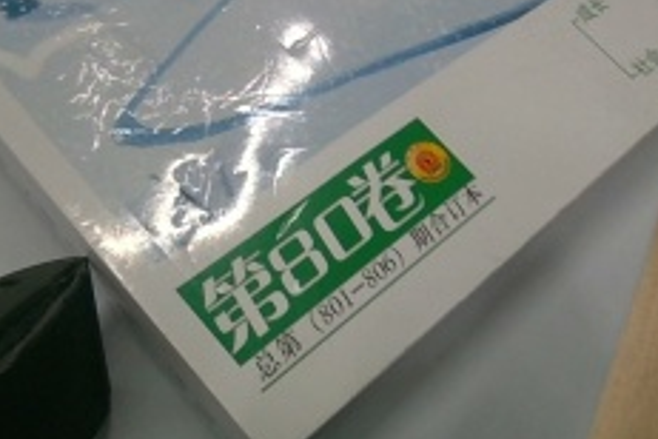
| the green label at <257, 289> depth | 0.10 meters. |
